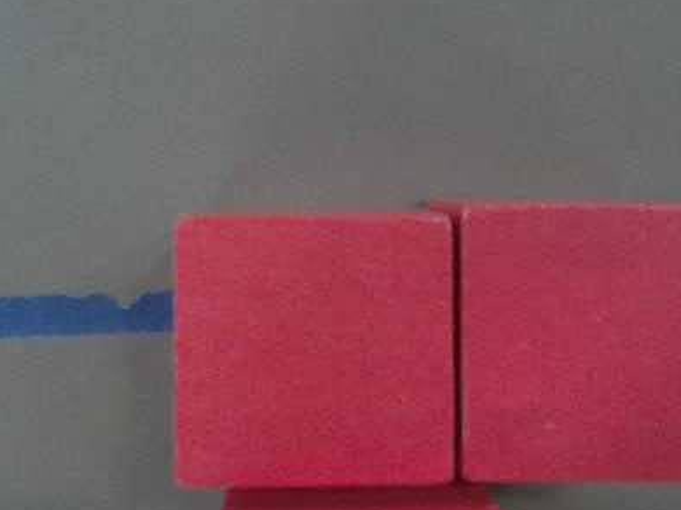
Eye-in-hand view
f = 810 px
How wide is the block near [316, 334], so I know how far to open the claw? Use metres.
0.050 metres
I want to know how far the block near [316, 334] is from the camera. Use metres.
0.147 metres
